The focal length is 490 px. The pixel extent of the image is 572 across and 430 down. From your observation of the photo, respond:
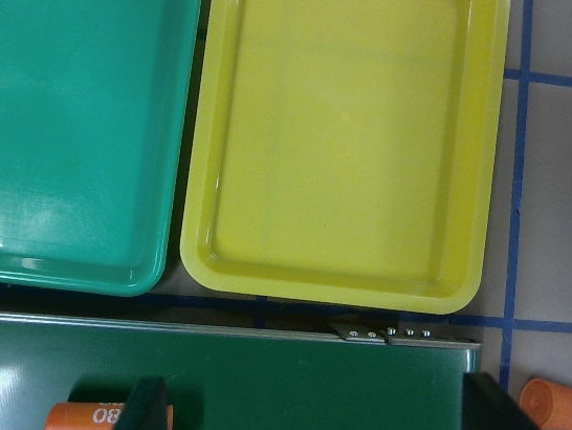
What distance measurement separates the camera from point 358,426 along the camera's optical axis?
1.240ft

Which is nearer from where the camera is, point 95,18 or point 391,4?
point 95,18

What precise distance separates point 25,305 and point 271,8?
0.33 metres

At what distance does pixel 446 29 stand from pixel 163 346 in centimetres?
37.7

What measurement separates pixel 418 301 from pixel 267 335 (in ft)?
0.46

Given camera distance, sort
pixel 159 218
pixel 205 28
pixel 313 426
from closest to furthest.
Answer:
pixel 313 426
pixel 159 218
pixel 205 28

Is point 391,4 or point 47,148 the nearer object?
point 47,148

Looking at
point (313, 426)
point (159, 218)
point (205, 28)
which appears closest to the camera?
point (313, 426)

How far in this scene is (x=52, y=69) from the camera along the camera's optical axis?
0.41 meters

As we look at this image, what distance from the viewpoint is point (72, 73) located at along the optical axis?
16.27 inches

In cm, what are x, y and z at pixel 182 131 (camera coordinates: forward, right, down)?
(42.1, -9.0, -7.3)

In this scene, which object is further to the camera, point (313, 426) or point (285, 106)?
point (285, 106)

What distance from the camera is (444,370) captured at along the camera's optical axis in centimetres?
38.7

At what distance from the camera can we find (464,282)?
432 mm

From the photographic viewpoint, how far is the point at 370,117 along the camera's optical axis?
450 mm

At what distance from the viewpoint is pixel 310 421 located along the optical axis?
0.37 metres

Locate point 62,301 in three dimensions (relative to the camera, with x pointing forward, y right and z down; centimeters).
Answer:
(40.3, -18.7, 7.2)

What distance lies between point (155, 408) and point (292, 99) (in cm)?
34.8

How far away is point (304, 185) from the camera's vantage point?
44.1 centimetres

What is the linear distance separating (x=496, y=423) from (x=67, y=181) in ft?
1.26

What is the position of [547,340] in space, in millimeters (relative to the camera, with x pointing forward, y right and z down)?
(474, 251, 120)

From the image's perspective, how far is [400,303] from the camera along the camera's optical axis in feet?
1.39

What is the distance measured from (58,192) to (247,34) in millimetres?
216
